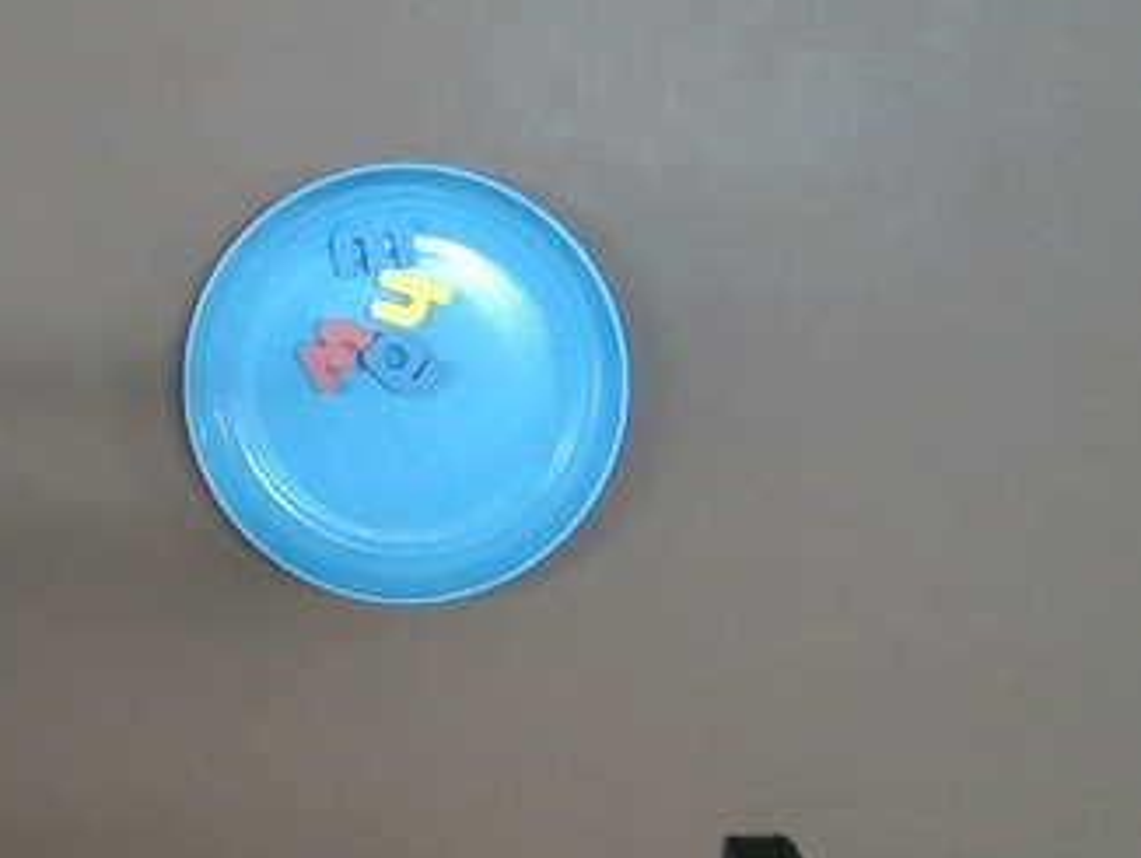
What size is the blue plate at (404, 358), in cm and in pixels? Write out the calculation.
True size ≈ 19.6 cm
Edges: (187, 383), (628, 383)
Size in pixels = 628 - 187 = 441 px
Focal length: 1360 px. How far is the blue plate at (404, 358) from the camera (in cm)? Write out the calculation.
Distance = focal length · true size / size in pixels = 1360 · 19.6 / 441 = 60.4 cm
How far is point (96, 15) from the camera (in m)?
0.61
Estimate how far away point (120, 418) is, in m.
0.63
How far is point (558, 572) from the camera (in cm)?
63.2
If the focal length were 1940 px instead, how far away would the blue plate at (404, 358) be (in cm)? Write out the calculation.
Distance = focal length · true size / size in pixels = 1940 · 19.6 / 441 = 86.2 cm
